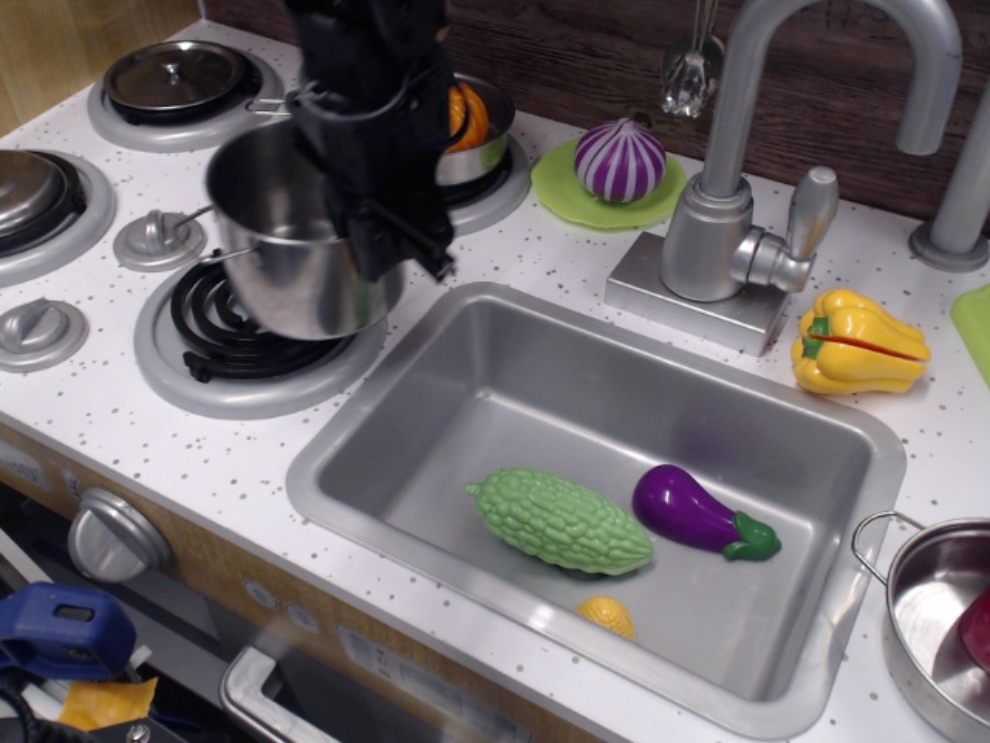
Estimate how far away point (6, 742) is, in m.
0.261
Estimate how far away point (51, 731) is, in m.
0.263
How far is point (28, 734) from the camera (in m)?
0.263
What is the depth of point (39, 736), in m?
0.262
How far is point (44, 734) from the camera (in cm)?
26.3
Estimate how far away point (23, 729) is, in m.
0.264
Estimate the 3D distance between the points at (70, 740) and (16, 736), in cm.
1.5
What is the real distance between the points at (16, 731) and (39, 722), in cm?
0.6
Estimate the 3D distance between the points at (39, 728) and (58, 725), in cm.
0.5
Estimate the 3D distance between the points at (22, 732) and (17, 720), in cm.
0.4
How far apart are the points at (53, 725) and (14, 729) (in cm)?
1.0
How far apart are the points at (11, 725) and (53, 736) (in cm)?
1.3
